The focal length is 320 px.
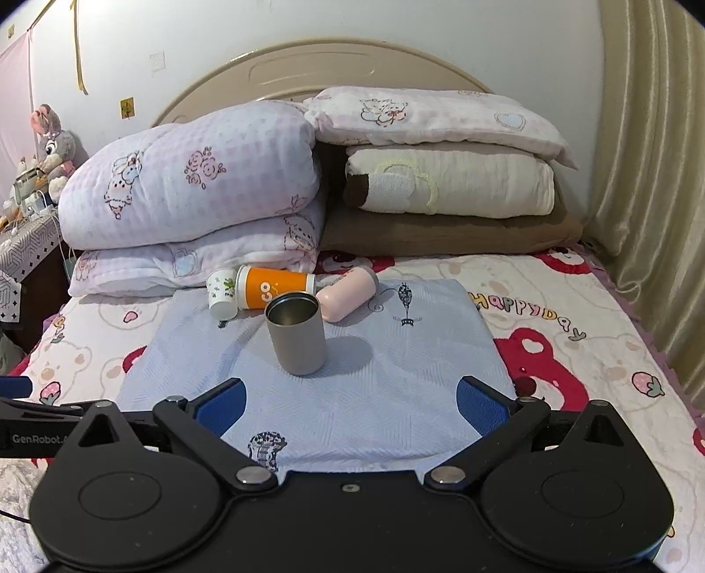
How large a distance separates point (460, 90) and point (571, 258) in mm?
619

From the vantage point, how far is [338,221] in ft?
2.353

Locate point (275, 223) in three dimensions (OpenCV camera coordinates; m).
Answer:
(-0.148, -0.165, 0.628)

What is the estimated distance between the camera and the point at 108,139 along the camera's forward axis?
0.990 meters

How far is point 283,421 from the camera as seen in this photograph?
1.336ft

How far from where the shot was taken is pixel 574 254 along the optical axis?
2.300 ft

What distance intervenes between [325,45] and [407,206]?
2.086ft

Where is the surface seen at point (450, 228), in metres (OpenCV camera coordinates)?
(0.226, -0.174, 0.695)

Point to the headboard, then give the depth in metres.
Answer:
(309, 57), 0.800 metres

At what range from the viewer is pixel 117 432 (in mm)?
61

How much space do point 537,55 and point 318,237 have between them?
102.0 cm

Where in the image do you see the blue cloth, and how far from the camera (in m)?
(397, 375), 0.461 m

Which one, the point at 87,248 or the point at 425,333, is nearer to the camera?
the point at 425,333

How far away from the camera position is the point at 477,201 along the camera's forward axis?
0.643 metres

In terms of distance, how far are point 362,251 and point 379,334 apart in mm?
262

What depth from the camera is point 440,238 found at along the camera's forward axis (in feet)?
2.295

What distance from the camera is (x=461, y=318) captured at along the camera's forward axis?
0.548 meters

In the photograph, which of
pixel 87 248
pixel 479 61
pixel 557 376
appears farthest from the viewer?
pixel 479 61

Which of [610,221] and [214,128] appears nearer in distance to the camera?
[214,128]
